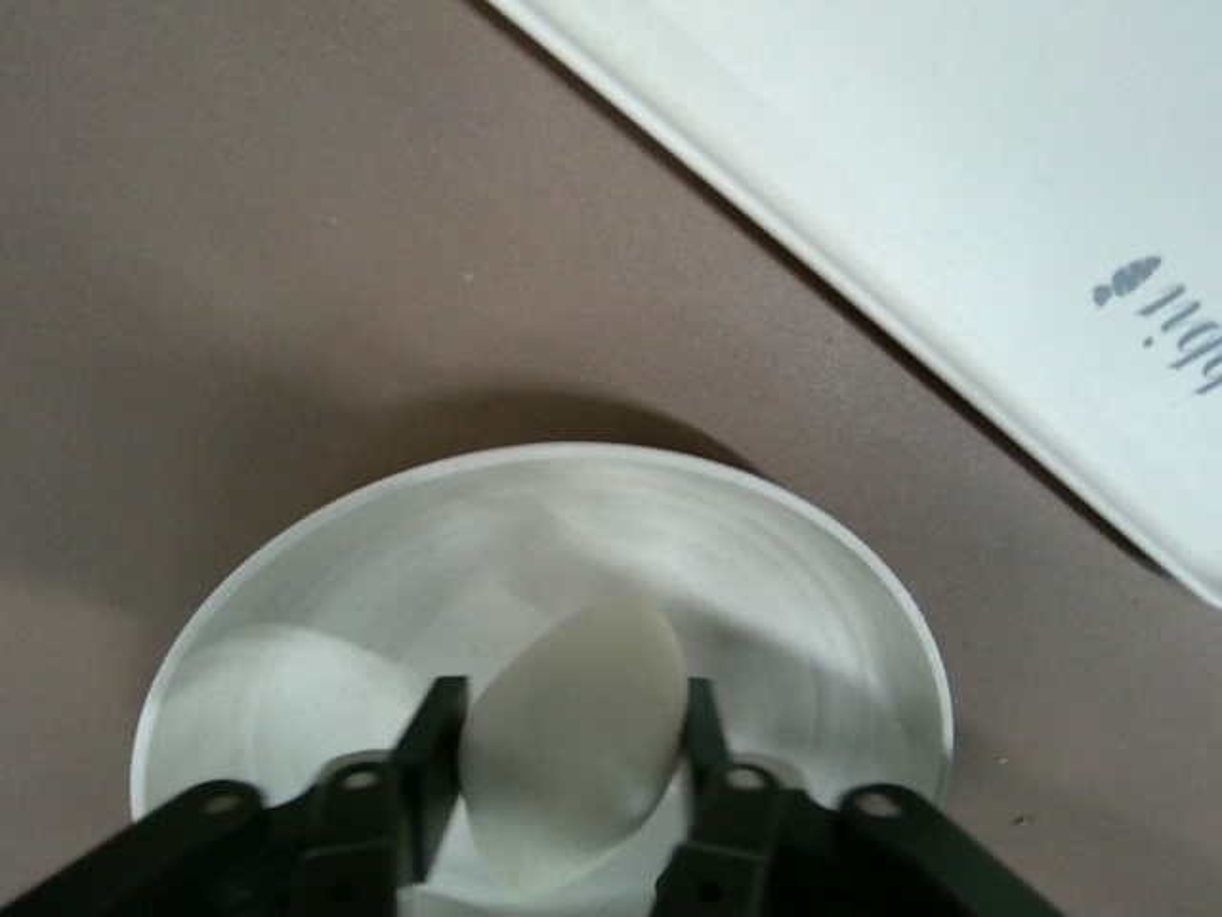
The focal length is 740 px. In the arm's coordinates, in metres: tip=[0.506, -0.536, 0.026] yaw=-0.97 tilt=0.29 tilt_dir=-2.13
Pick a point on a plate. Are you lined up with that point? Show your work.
Plate: pixel (802, 574)
Spot straight below the gripper: (570, 746)
Error right in the image ≈ 0.057 m
Error up in the image ≈ 0.031 m
Image right, in the arm's axes = (cos(yaw), sin(yaw)) = (cos(-0.97), sin(-0.97)) = (0.565, -0.825)
Image up, in the arm's axes = (-sin(yaw), cos(yaw)) = (0.825, 0.565)
Move = error right × image right + error up × image up = 0.057 × (0.565, -0.825) + 0.031 × (0.825, 0.565) = (0.058, -0.030) m
New position = tip + move = (0.506, -0.536) + (0.058, -0.030) = (0.564, -0.566) m
Length of the move = √(0.058² + (-0.030)²) = 0.065 m
Lined up (within 0.02 m)? 0.065 ≥ 0.02, so no
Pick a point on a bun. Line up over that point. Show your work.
Bun: pixel (573, 755)
Spot straight below the gripper: (570, 746)
Error right in the image ≈ -0.001 m
Error up in the image ≈ 0.019 m
Image right, in the arm's axes = (cos(yaw), sin(yaw)) = (cos(-0.97), sin(-0.97)) = (0.565, -0.825)
Image up, in the arm's axes = (-sin(yaw), cos(yaw)) = (0.825, 0.565)
Move = error right × image right + error up × image up = -0.001 × (0.565, -0.825) + 0.019 × (0.825, 0.565) = (0.015, 0.012) m
New position = tip + move = (0.506, -0.536) + (0.015, 0.012) = (0.521, -0.524) m
Length of the move = √(0.015² + 0.012²) = 0.019 m
Lined up already (within 0.02 m)? 0.019 < 0.02, so yes
